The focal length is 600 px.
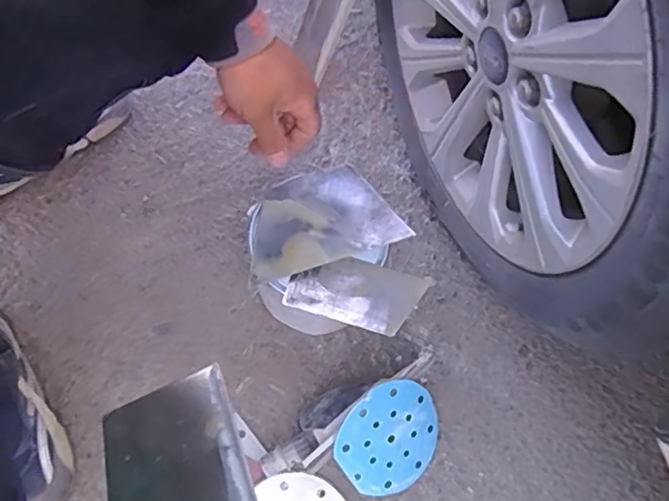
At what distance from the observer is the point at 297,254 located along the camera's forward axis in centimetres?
64.3

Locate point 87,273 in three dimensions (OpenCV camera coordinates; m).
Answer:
(-0.333, 0.031, 0.816)

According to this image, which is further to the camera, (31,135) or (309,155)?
(309,155)

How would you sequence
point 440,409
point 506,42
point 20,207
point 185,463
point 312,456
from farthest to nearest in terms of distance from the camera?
point 20,207
point 440,409
point 312,456
point 506,42
point 185,463

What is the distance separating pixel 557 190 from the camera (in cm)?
56.9

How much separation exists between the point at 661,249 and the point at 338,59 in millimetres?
664

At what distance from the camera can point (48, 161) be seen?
771 mm

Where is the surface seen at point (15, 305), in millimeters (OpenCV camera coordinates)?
(-420, 73, 797)

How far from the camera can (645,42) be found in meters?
0.39

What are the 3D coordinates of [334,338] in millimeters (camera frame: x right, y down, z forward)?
(-1, 116, 796)

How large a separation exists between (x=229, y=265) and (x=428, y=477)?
0.38 meters

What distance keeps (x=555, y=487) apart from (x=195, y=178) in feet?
2.06

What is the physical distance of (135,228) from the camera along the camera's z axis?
835 millimetres

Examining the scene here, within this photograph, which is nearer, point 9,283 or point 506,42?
point 506,42

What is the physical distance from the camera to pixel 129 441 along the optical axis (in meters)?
0.40

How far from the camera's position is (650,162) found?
1.349ft

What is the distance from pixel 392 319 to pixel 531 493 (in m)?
0.30

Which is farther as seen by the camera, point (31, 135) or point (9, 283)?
point (9, 283)

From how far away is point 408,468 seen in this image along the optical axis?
2.381 feet

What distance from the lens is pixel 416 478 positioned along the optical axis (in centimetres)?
73.2

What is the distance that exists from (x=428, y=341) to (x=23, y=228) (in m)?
0.58

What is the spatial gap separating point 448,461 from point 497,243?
0.28 metres

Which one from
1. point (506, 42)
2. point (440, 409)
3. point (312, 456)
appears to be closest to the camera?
point (506, 42)
